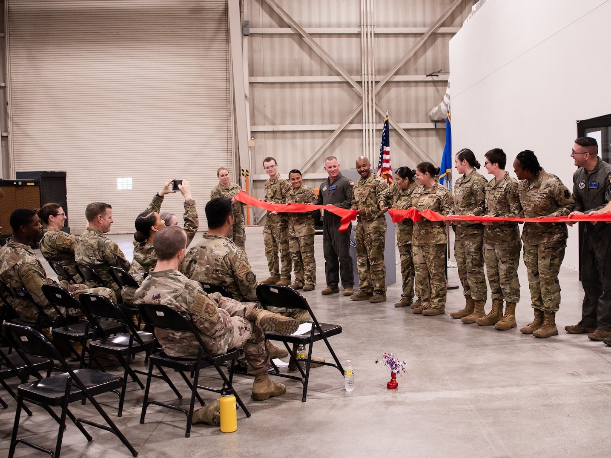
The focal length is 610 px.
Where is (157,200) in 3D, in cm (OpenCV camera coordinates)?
(-159, -31, 665)

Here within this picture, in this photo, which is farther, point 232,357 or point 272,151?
point 272,151

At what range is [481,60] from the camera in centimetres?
1221

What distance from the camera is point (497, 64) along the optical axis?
11.3m

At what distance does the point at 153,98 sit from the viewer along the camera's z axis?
17666 millimetres

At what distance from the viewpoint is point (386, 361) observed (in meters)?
4.41

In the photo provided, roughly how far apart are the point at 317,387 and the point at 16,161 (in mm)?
15901

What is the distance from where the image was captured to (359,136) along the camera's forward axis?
17603 millimetres

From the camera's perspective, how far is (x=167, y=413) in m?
4.07

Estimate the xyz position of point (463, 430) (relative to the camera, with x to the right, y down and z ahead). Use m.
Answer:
(0.92, 1.17, 3.55)

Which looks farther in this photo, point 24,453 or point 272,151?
point 272,151

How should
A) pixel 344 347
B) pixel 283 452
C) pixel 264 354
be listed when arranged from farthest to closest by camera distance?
pixel 344 347 → pixel 264 354 → pixel 283 452

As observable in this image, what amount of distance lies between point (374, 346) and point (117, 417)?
2.34 m

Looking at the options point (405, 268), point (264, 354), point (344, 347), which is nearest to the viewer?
point (264, 354)

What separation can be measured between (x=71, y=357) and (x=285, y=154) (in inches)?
505

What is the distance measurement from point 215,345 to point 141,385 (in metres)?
1.03

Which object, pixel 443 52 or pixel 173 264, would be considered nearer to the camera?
pixel 173 264

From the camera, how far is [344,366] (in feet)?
16.3

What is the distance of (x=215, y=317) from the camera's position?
3.70m

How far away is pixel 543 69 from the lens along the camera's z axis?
9.33 metres

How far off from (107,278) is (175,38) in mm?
13349

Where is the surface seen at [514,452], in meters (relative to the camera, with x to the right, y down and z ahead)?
(1.11, 1.18, 3.23)

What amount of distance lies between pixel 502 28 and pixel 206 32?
9473mm
